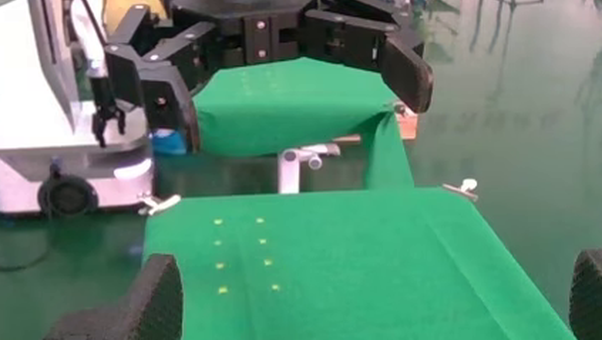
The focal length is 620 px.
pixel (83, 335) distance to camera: 4.5 inches
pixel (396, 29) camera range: 11.5 inches
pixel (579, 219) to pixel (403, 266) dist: 54.5 inches
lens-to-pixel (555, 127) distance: 105.0 inches
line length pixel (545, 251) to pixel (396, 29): 69.4 inches
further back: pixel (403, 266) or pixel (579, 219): Pixel (579, 219)
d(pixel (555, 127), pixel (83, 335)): 110.5 inches
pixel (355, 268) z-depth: 34.4 inches
